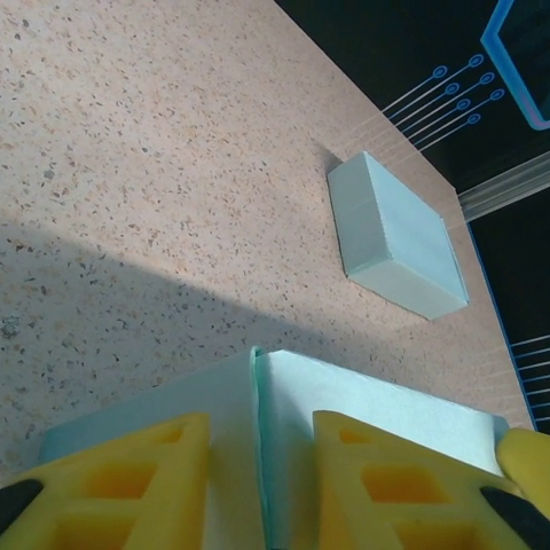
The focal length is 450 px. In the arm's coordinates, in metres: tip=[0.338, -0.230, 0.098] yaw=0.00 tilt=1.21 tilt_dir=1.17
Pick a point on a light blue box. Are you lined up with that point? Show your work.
Light blue box: pixel (398, 254)
Spot straight below the gripper: (258, 438)
Gap right in the picture ≈ 0.205 m
Gap up in the picture ≈ 0.174 m
Picture right, in the arm's axes = (cos(yaw), sin(yaw)) = (cos(0.00), sin(0.00)) = (1.000, 0.000)
Picture up, in the arm's axes = (-sin(yaw), cos(yaw)) = (0.000, 1.000)
Move = gap right * picture right + gap up * picture up = 0.205 * (1.000, 0.000) + 0.174 * (0.000, 1.000) = (0.205, 0.174) m
Goal = tip + move = (0.338, -0.230) + (0.205, 0.174) = (0.543, -0.056) m
Length of the move = sqrt(0.205^2 + 0.174^2) = 0.269 m
Lined up (within 0.02 m)? 0.269 >= 0.02, so no
